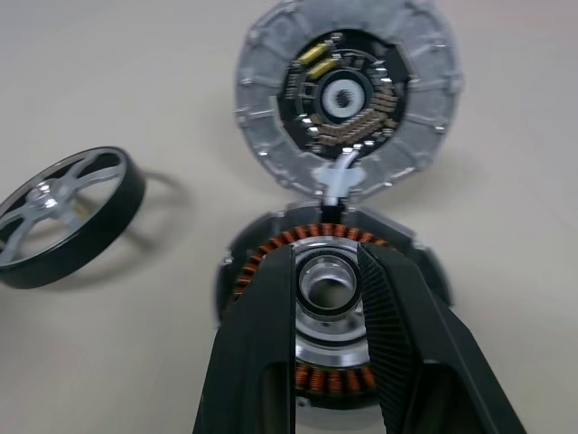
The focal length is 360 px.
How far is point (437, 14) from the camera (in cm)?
12.9
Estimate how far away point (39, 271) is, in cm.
14.0
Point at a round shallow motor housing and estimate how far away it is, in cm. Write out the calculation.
Location: (338, 76)
Endpoints: (237, 99), (456, 99)
Apparent span = 456 - 237 = 219 px
Physical span ≈ 8.9 cm
Distance from the camera = focal length · physical span / apparent span = 360 · 8.9 / 219 = 14.6 cm
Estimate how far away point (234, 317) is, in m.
0.066
